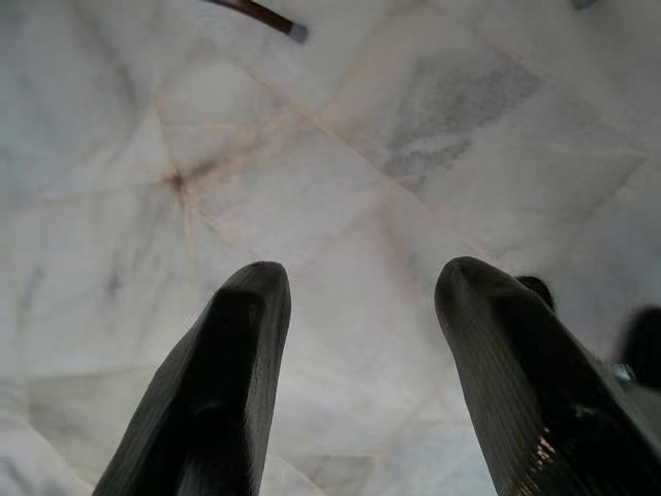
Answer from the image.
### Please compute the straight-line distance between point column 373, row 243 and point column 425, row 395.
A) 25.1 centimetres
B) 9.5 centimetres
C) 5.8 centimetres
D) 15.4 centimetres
A) 25.1 centimetres

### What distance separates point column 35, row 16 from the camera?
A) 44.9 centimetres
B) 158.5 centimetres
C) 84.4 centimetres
C) 84.4 centimetres

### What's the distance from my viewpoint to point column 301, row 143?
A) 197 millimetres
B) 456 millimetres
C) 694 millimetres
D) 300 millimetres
C) 694 millimetres

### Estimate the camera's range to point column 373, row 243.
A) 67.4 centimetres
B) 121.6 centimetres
A) 67.4 centimetres

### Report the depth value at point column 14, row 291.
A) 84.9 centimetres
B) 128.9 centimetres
A) 84.9 centimetres

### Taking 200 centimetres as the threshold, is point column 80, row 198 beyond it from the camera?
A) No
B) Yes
A) No

